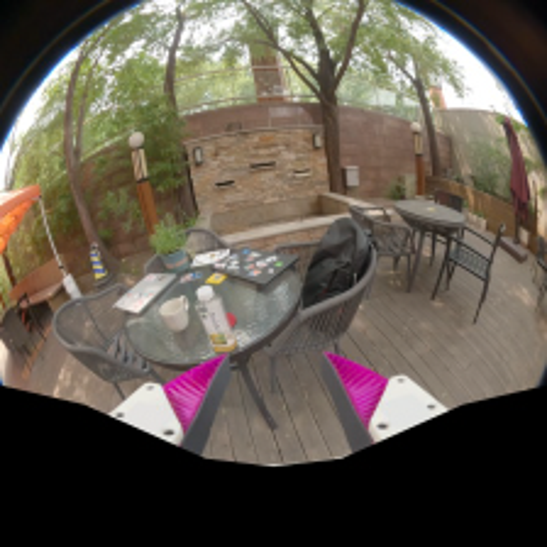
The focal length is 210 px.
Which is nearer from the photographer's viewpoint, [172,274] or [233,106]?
[172,274]

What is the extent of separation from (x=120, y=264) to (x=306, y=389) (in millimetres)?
3949

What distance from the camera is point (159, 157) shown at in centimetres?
242.8

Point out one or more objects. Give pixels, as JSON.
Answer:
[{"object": "glass table", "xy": [172, 330]}]

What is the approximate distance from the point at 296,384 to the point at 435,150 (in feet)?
18.749

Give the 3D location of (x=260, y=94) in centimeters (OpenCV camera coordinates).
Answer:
(-26.4, -318.0, 277.4)

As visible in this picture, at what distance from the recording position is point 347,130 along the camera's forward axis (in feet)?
11.057

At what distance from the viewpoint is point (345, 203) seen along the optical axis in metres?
3.015

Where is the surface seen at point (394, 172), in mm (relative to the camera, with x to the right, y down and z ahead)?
(2774, -2325, 3972)

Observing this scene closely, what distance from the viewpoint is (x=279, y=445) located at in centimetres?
81.5

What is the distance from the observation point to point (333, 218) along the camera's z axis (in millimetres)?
2370

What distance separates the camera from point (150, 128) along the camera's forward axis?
7.080ft

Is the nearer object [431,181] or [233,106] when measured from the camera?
[233,106]

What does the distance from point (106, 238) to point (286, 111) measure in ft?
13.740

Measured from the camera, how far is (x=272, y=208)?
3662mm

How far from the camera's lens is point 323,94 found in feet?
8.827

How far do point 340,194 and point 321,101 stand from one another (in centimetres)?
188.8

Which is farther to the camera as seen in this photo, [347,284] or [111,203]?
[111,203]
